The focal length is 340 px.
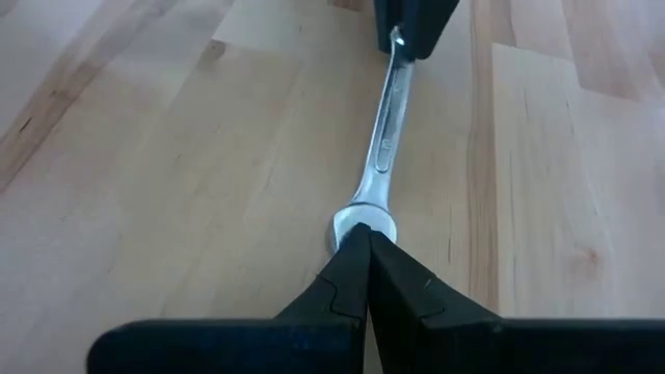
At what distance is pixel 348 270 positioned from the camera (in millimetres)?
78

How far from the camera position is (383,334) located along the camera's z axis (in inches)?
3.22

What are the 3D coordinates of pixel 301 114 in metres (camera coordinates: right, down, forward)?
(-0.014, -0.031, 0.138)

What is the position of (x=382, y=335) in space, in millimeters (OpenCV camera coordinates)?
(12, 36, 83)

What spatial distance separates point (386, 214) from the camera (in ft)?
0.41

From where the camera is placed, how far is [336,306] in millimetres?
62

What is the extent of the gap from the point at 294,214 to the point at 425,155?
59 millimetres

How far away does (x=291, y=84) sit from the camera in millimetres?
144

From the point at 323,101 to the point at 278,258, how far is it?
0.224ft

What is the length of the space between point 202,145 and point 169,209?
27 millimetres

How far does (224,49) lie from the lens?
0.485 ft

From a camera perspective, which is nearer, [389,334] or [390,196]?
[389,334]

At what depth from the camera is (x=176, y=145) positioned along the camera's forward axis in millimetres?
127

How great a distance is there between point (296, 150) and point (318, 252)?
4.1 centimetres

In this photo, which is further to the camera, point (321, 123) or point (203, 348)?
point (321, 123)

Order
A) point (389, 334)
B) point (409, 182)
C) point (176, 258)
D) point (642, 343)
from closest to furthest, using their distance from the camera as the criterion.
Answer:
1. point (642, 343)
2. point (389, 334)
3. point (176, 258)
4. point (409, 182)

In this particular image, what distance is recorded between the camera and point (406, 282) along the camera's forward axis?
0.07 metres

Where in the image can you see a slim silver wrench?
[381, 156]
